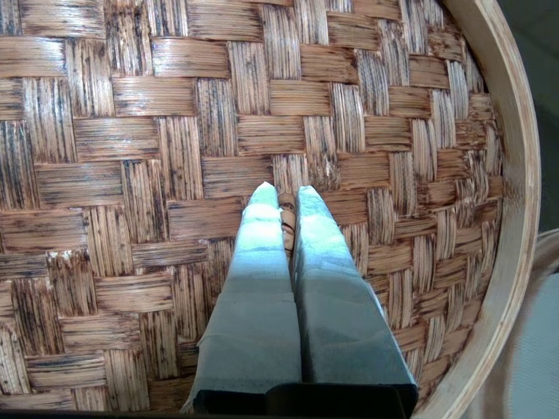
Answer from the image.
Prompt: What's the camera depth reading for the spot at pixel 11,73?
[A] 7.8 centimeters
[B] 11.7 centimeters
[C] 5.2 centimeters
Response: [B] 11.7 centimeters

Prompt: What distance is the lid at 112,174 from the camera at?
[A] 51.8 centimeters
[B] 105.1 centimeters
[C] 12.6 centimeters
[D] 25.5 centimeters
Response: [C] 12.6 centimeters

Prompt: For the log: distance between the spot at pixel 257,130 and the lid at 112,174?
[A] 10.5 centimeters
[B] 5.5 centimeters
Response: [B] 5.5 centimeters

Prompt: Length of the straight line joining the spot at pixel 11,73 and the spot at pixel 199,92?
[A] 6.1 centimeters
[B] 9.2 centimeters
[C] 13.6 centimeters
[D] 20.3 centimeters
Response: [A] 6.1 centimeters

Prompt: depth of the spot at pixel 1,88
[A] 4.4 centimeters
[B] 11.6 centimeters
[C] 7.2 centimeters
[D] 2.7 centimeters
Response: [B] 11.6 centimeters

Prompt: Depth to the spot at pixel 188,292, please.
[A] 37.3 centimeters
[B] 22.6 centimeters
[C] 13.7 centimeters
[D] 8.3 centimeters
Response: [C] 13.7 centimeters

